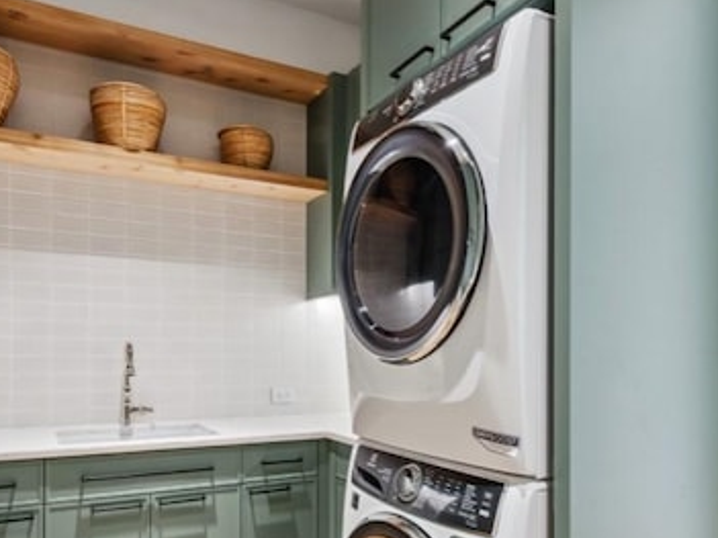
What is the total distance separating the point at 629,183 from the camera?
1.28 metres

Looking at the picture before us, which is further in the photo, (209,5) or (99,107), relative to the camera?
(209,5)

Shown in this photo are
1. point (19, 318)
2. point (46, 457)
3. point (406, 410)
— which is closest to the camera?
point (406, 410)

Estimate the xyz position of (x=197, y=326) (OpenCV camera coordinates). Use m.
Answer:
(-0.74, 0.27, 2.74)

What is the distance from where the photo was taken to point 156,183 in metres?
2.72

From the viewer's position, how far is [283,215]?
3.01m

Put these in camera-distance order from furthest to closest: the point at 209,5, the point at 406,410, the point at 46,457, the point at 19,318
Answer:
the point at 209,5
the point at 19,318
the point at 46,457
the point at 406,410

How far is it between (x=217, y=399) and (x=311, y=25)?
6.12 feet

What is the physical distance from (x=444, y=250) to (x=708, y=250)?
60cm

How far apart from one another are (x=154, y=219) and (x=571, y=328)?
80.6 inches

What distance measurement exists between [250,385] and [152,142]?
115cm

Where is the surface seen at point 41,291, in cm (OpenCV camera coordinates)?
(-129, 10, 243)

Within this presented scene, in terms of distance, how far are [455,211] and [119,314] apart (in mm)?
1811

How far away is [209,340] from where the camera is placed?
109 inches

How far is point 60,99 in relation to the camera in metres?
2.57

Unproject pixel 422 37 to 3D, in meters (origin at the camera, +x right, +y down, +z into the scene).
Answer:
(0.16, -0.60, 1.72)

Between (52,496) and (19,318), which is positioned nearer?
(52,496)

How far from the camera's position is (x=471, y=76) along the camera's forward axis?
1.32 metres

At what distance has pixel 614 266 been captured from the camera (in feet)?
4.06

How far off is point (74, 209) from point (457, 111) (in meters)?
1.85

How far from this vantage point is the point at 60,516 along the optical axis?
6.22ft

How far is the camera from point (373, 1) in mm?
1982

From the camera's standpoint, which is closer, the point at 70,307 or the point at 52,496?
the point at 52,496
